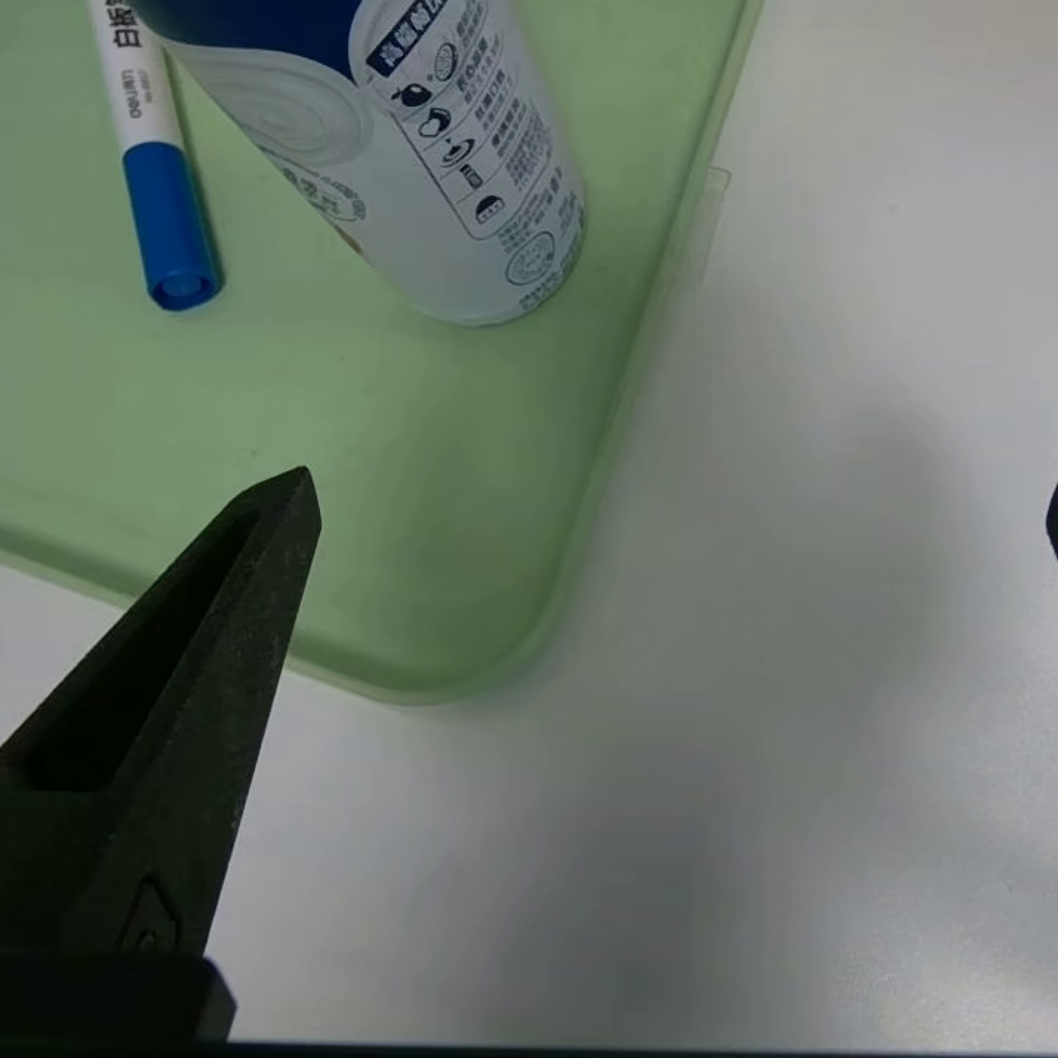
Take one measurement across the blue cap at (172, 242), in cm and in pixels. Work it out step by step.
Physical size ≈ 4.0 cm
Edge pixels: (145, 144), (190, 306)
Apparent size = √((190 − 145)² + (306 − 144)²) = 168 px
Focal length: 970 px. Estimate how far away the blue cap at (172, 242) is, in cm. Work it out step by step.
Depth = focal length × physical size / apparent size = 970 × 4.0 / 168 = 23.1 cm
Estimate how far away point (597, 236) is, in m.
0.223
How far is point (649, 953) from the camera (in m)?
0.197
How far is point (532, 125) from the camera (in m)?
0.174
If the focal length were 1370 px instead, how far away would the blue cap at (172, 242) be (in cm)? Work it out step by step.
Depth = focal length × physical size / apparent size = 1370 × 4.0 / 168 = 32.6 cm
